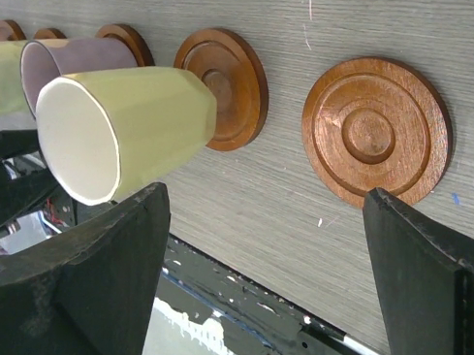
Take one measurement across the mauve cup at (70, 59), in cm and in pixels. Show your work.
True size ≈ 9.9 cm
Opposite edges: (22, 83), (113, 39)
Apparent size = sqrt((113 - 22)^2 + (83 - 39)^2) = 101 px
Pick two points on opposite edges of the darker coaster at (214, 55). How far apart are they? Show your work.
True size ≈ 10.4 cm
Opposite edges: (203, 30), (250, 142)
Apparent size = sqrt((250 - 203)^2 + (142 - 30)^2) = 121 px
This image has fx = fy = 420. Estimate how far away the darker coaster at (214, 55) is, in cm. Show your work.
Depth = focal length * true size / apparent size = 420 * 10.4 / 121 = 36.1 cm
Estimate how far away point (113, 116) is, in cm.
25.5
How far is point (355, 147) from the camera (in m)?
0.30
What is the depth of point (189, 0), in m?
0.38
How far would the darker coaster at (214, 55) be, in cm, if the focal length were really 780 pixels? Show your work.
Depth = focal length * true size / apparent size = 780 * 10.4 / 121 = 67.0 cm
